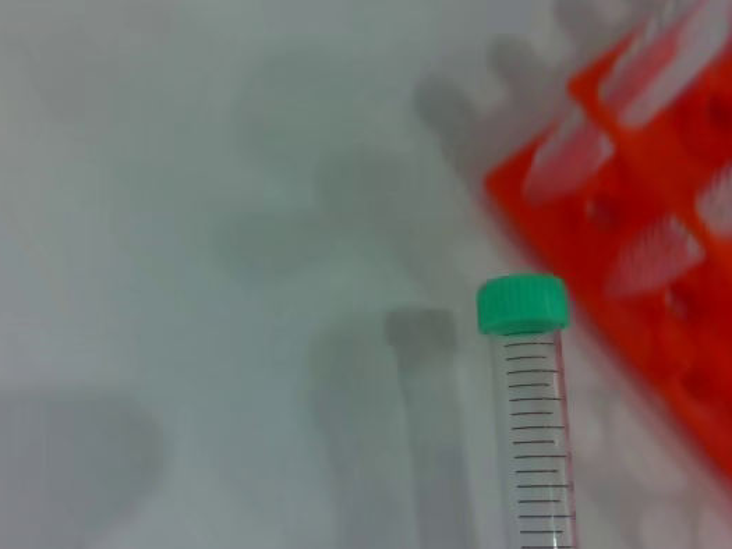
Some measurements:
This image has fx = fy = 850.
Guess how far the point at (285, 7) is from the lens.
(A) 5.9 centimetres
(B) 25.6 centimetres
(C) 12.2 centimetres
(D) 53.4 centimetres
B
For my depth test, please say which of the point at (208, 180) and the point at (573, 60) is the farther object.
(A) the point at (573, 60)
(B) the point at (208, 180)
A
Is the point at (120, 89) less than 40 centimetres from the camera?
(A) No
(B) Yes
B
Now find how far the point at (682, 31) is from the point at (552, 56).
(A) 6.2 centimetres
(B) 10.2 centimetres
B
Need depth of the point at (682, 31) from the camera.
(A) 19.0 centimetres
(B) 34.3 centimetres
A
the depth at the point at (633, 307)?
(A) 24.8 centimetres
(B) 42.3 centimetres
A
